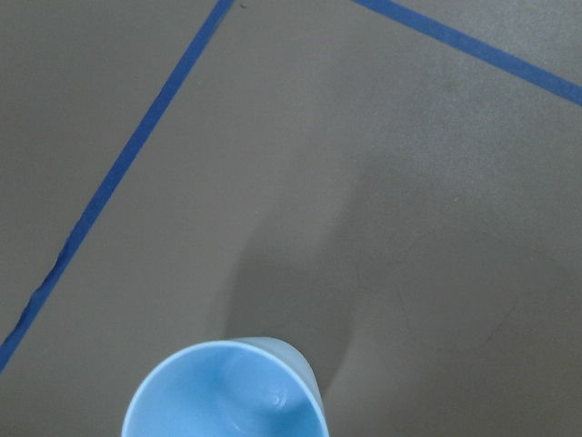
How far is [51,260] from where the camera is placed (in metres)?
0.254

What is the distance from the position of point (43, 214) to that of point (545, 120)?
0.299m

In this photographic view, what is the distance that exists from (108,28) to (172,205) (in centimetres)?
12.6

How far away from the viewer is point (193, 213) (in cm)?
24.7

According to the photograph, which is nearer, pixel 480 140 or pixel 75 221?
pixel 480 140

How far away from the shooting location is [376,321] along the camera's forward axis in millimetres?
227

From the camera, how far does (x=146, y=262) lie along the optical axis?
0.810ft

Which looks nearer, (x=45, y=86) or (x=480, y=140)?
(x=480, y=140)

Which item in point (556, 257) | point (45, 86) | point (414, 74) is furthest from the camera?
point (45, 86)

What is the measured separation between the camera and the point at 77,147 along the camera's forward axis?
10.31 inches

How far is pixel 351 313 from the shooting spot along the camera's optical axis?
0.230 meters

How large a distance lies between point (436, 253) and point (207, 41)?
7.36 inches

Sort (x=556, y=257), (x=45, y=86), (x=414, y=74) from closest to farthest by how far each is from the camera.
(x=556, y=257) → (x=414, y=74) → (x=45, y=86)

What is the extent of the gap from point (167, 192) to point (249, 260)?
6.5cm

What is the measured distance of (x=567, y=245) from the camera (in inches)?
8.70

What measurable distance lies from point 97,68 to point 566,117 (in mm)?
280

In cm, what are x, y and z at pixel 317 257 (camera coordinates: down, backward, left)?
(2.2, -23.5, -1.5)

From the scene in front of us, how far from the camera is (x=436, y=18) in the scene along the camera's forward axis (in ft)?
0.804

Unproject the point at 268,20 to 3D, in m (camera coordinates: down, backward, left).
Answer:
(-0.121, -0.258, 0.014)

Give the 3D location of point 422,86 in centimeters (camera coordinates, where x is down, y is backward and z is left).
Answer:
(-7.5, -24.1, -7.5)

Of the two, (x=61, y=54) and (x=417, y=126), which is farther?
(x=61, y=54)

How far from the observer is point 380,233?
233 millimetres

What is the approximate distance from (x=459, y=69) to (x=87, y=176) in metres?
0.230
